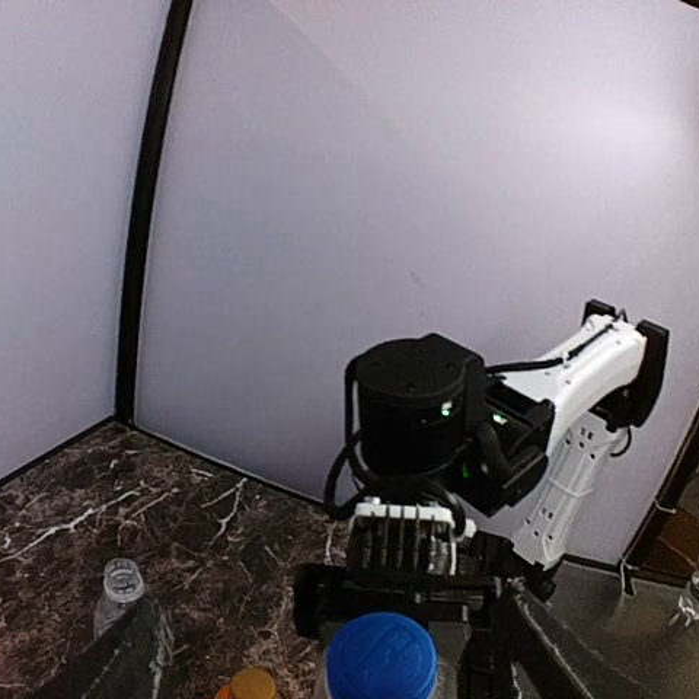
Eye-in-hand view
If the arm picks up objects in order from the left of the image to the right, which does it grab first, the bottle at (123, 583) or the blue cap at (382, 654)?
the bottle

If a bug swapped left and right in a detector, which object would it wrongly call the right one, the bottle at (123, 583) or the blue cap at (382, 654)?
the bottle

